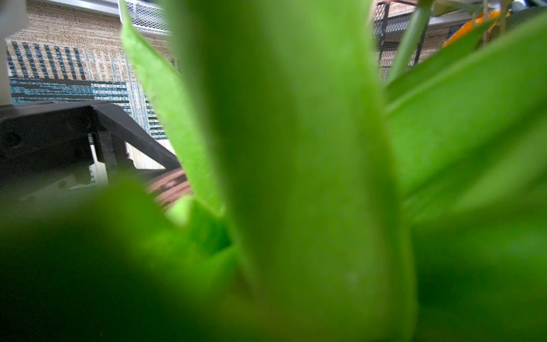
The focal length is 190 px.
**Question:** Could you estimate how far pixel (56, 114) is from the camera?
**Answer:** Around 122 millimeters.

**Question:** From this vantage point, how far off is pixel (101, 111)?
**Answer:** Around 143 millimeters.

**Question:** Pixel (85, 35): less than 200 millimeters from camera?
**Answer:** No.

